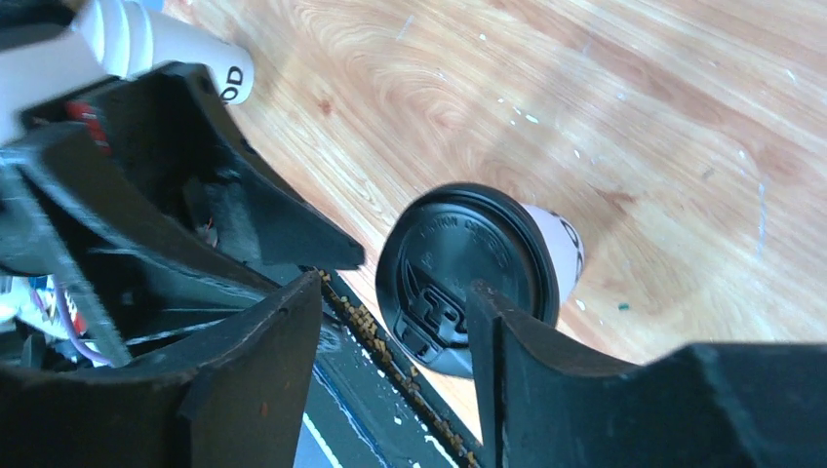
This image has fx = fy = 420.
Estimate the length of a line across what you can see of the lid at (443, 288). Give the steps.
Physical span ~ 8.4 cm
Opposite edges: (387, 324), (537, 228)
Apparent span = sqrt((537 - 387)**2 + (324 - 228)**2) = 178 px
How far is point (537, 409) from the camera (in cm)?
6.4
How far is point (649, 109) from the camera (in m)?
0.237
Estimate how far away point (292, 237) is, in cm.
21.1
